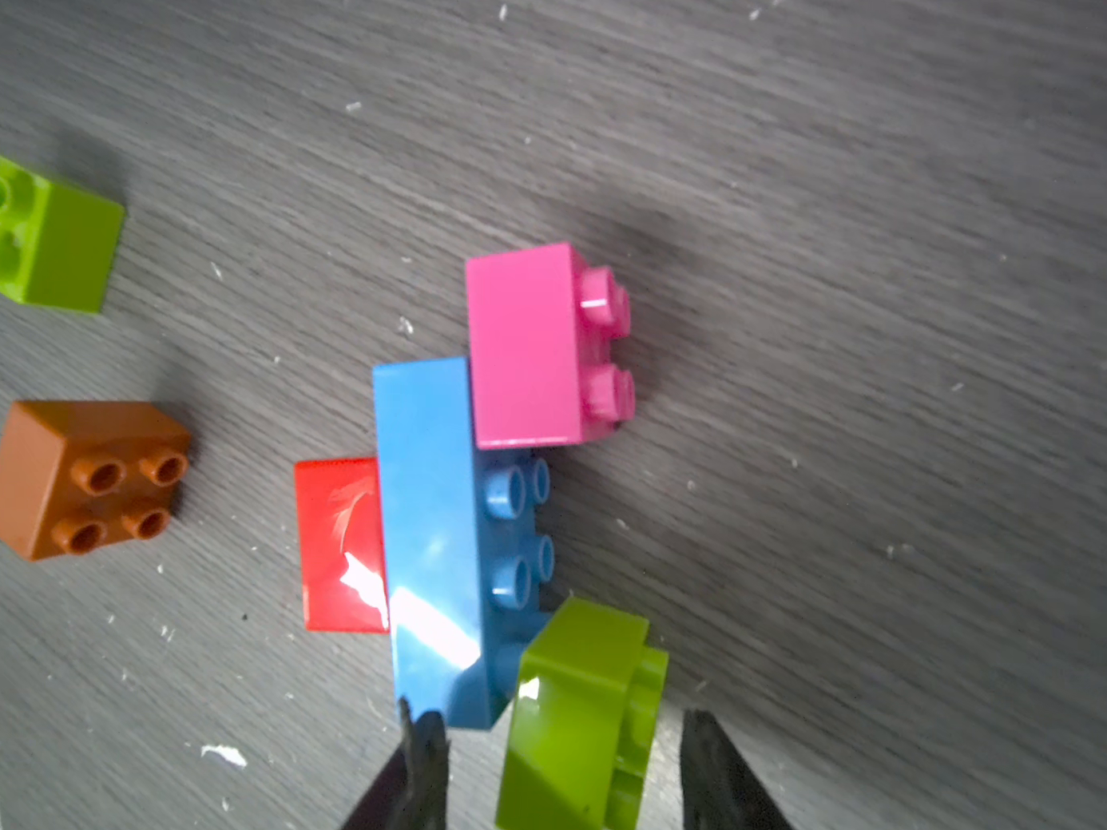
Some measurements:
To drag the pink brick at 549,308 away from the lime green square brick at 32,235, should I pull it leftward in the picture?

No

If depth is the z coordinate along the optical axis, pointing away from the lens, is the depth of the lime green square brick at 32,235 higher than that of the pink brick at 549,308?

Yes

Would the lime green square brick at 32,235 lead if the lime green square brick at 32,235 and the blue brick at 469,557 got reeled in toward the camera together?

No

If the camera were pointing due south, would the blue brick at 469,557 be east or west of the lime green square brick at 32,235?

West

